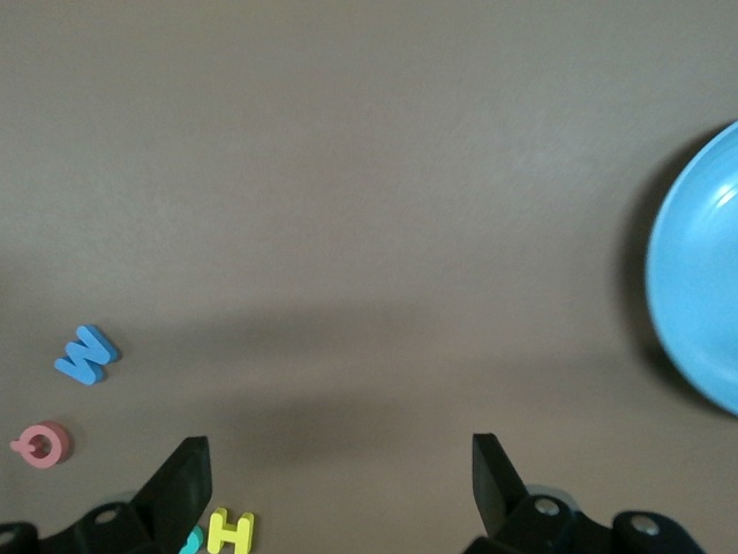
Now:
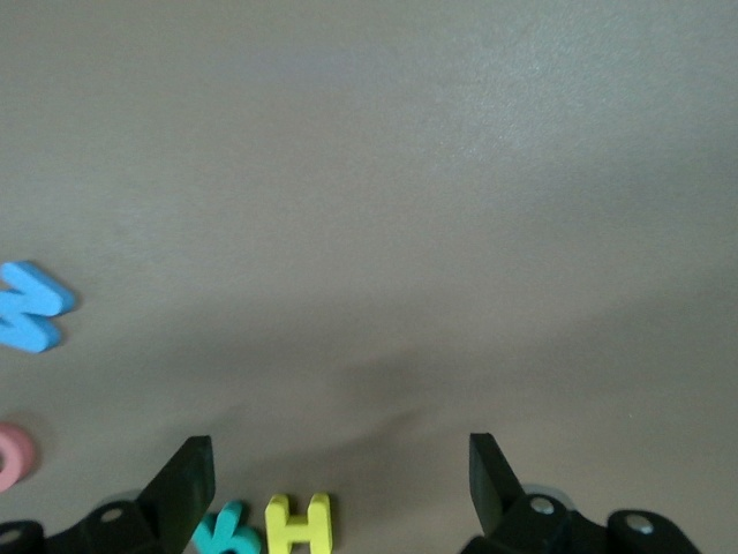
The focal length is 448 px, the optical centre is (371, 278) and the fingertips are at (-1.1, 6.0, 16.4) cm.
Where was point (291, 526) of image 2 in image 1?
[225, 531]
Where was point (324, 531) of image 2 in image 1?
[246, 537]
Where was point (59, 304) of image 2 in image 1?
[108, 357]
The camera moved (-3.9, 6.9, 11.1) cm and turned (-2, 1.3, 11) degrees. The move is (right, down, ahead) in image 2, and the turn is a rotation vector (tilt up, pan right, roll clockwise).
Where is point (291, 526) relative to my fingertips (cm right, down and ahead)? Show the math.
Same point in image 1: (225, 531)
Lens distortion: small, but the point shifts too little to triangulate reliably
Depth ≈ 21.0 cm
Right of the camera = (x - centre x) * depth / focal length = (291 - 371) * 21.0 / 448 = -3.8 cm
Down from the camera = (y - centre y) * depth / focal length = (526 - 278) * 21.0 / 448 = 11.6 cm
From the fingertips = (right, down, depth) - fingertips = (-3.8, 11.6, 21.0) - (-1.1, 6.0, 16.4) = (-2.7, 5.6, 4.6) cm
If I closed now, would that point be between the fingertips? no
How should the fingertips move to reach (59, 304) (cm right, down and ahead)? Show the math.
Same point in image 1: (108, 357)
Lens distortion: small
Without the rotation = (108, 357) rotated by (2, -1.3, -11) degrees = (115, 392)
Parallax in y = 392 - 304 = 88 px
Pixels from centre = 392 - 278 = 114 px
Depth = (focal length * move down - pixels from centre * move ahead) / parallax = (448 * 6.9 - 114 * 11.1) / 88 = (3091.2 - 1265.4) / 88 = 1825.8 / 88 = 20.7 cm
Right of the camera ≈ -14.6 cm
Down from the camera ≈ 1.2 cm
From the fingertips = (right, down, depth) - fingertips = (-14.6, 1.2, 20.7) - (-1.1, 6.0, 16.4) = (-13.5, -4.8, 4.3) cm
If I closed now, would that point be between the fingertips? no
